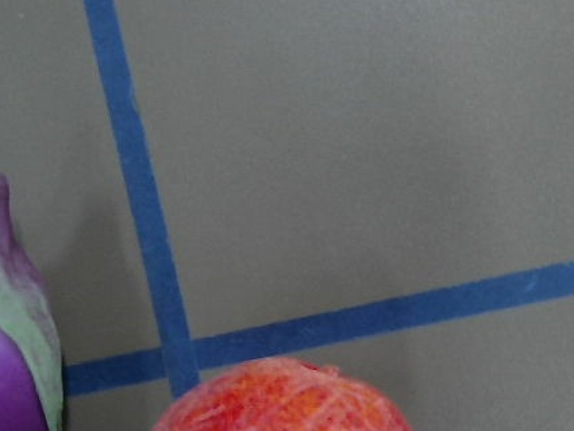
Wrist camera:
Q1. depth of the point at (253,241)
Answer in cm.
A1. 19.9 cm

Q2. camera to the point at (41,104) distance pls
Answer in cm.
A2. 20.2 cm

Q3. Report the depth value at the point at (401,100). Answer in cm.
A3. 19.9 cm

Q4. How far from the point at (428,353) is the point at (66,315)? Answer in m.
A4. 0.116 m

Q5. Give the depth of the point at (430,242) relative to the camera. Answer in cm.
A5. 19.7 cm

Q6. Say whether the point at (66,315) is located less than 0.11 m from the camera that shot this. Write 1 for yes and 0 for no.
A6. 0

